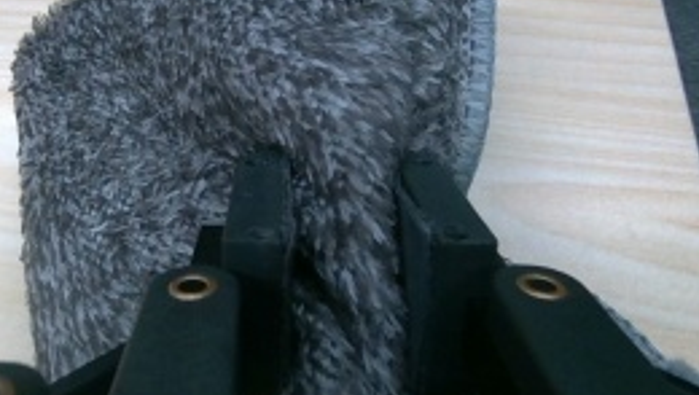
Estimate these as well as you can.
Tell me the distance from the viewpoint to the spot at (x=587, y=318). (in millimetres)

approximately 68 millimetres

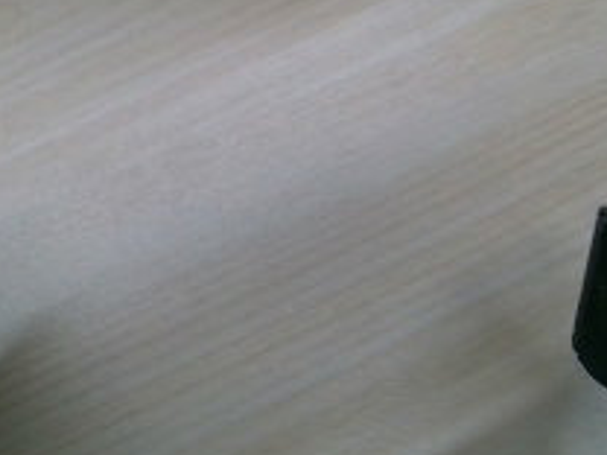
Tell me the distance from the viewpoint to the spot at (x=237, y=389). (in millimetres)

approximately 103 millimetres

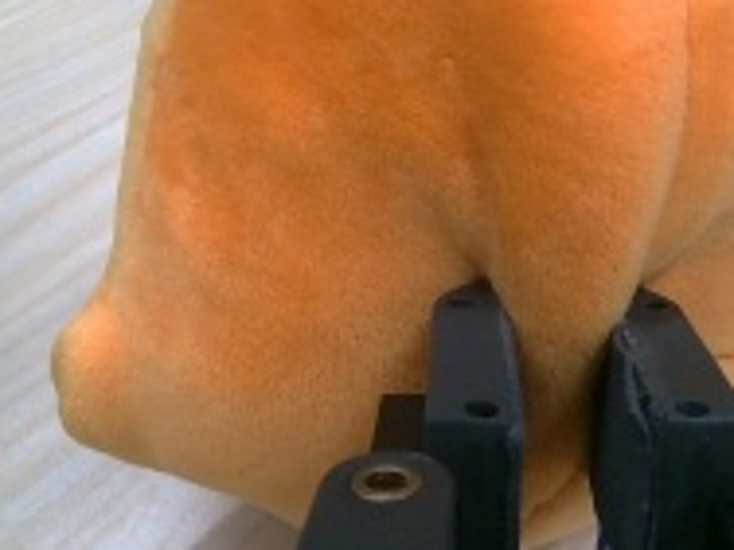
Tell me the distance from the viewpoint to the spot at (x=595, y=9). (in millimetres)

approximately 83 millimetres

